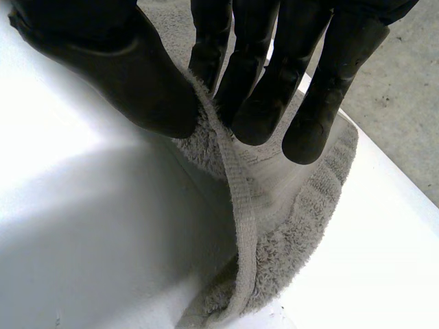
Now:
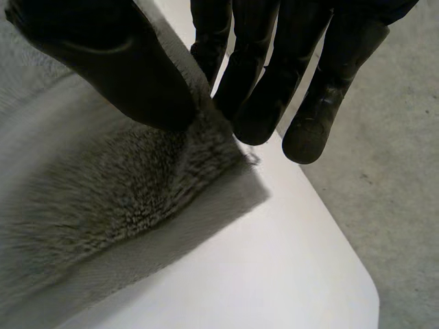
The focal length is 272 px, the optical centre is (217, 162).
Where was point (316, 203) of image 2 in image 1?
[426, 202]
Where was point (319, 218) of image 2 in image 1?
[436, 218]
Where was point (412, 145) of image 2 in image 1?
out of view
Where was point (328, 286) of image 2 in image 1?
out of view
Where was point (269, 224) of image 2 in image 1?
[403, 228]
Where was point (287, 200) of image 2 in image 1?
[403, 200]
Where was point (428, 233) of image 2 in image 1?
out of view
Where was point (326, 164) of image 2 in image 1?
[428, 157]
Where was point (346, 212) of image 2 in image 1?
out of view
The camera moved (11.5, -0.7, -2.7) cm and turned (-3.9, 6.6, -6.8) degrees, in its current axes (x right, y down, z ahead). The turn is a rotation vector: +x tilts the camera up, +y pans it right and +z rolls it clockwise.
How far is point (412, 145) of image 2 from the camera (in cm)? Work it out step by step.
Same point in image 1: out of view, so can't triangulate
Depth by eye ~ 51.8 cm
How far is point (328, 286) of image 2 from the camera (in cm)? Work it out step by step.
Same point in image 1: out of view, so can't triangulate
Depth by eye ~ 44.3 cm
